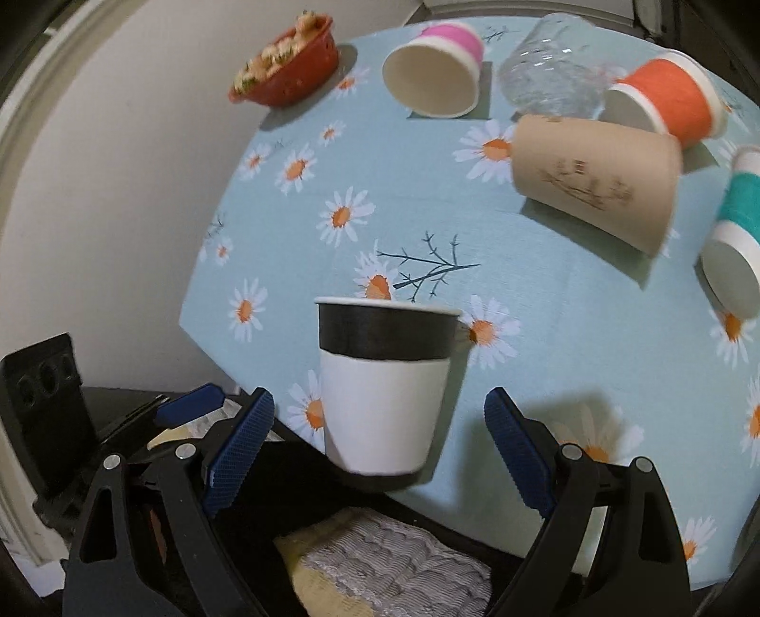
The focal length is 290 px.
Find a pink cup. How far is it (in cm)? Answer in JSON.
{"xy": [431, 73], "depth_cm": 15.5}
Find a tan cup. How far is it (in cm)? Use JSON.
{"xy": [565, 172], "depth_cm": 10.3}
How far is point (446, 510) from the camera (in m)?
0.146
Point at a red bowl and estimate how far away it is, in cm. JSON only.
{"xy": [273, 90], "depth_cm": 26.8}
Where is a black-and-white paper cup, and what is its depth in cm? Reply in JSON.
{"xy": [386, 354], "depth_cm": 11.7}
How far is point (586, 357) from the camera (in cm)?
12.6
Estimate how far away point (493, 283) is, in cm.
16.0
